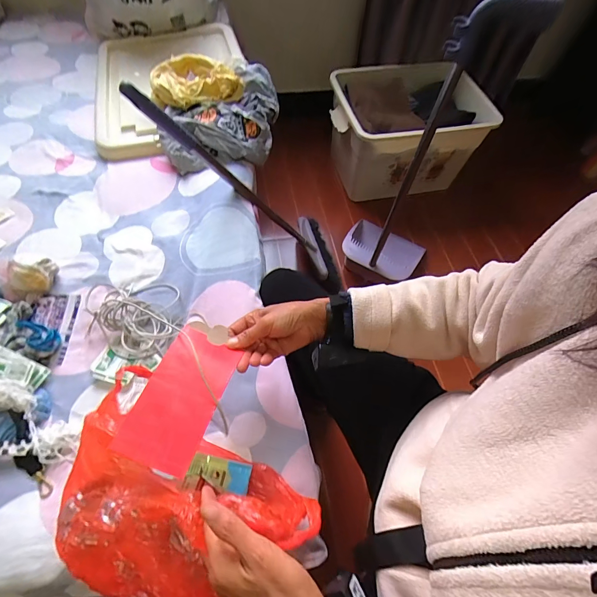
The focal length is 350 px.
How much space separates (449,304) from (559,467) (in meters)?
0.259

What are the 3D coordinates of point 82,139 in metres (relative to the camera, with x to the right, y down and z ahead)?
(-0.475, -0.348, 0.761)

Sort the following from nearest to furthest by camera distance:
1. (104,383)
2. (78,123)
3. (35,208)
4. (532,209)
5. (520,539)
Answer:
(520,539) → (104,383) → (35,208) → (78,123) → (532,209)

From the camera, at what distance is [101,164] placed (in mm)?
735

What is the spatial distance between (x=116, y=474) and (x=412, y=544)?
319 millimetres

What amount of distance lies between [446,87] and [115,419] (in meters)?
0.737

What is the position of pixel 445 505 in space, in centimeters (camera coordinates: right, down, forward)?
(8.9, 12.5, 21.0)

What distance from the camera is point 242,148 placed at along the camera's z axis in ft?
2.365

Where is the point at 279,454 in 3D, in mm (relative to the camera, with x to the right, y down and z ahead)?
(-27, 215, 479)

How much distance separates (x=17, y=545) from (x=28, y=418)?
15.0 centimetres

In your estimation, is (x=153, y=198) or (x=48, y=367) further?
(x=153, y=198)

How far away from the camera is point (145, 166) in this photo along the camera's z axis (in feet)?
2.413

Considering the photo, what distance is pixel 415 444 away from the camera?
0.398 metres

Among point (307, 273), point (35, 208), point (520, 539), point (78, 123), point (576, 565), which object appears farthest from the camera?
point (307, 273)

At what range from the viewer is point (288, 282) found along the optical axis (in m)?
0.650

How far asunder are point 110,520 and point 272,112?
0.804 metres

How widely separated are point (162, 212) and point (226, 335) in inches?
14.15

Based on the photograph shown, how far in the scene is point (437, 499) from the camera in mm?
218

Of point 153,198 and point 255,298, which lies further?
point 153,198

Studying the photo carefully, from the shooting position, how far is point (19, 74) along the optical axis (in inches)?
33.31

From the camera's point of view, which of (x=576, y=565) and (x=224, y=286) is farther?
(x=224, y=286)

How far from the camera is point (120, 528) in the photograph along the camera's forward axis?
13.65 inches

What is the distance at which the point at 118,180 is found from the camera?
28.18 inches
